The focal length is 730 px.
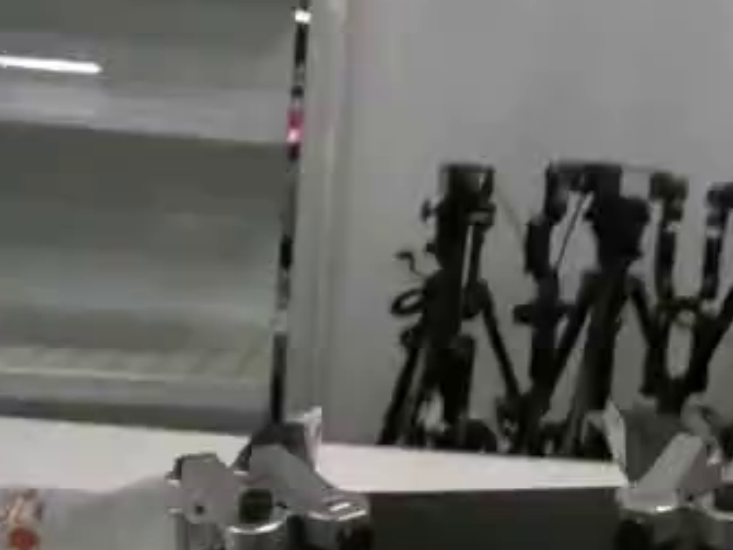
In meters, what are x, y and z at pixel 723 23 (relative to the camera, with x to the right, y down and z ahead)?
(0.810, -0.572, 1.556)

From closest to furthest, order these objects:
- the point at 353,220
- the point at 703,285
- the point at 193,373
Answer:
the point at 193,373
the point at 703,285
the point at 353,220

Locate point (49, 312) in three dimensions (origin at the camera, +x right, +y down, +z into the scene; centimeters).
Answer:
(-56.3, 6.7, 137.1)

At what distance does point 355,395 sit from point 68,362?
637 mm

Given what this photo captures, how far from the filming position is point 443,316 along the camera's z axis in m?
1.04

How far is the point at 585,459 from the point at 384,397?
0.53 metres

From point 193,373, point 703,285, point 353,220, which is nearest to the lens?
point 193,373

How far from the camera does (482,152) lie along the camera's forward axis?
61.61 inches

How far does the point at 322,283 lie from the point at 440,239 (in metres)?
0.44

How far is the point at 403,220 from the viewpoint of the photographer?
5.112ft

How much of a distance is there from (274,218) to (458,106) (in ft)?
1.59

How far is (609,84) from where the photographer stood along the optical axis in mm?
1566

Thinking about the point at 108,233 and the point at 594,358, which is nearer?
the point at 594,358

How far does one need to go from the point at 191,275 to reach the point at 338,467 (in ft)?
2.87

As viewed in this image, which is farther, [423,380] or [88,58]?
[88,58]

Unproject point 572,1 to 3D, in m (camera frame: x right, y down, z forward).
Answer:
(0.452, -0.600, 1.545)

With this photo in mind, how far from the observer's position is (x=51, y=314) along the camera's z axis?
1.35m

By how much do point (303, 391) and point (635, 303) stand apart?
696 millimetres

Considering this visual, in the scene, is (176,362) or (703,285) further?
(703,285)

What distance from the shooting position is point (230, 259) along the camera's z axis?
4.530 feet

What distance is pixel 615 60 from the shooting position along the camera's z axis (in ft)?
5.12

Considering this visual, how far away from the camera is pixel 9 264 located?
138.7cm

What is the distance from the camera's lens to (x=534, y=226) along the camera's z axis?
1.12 m
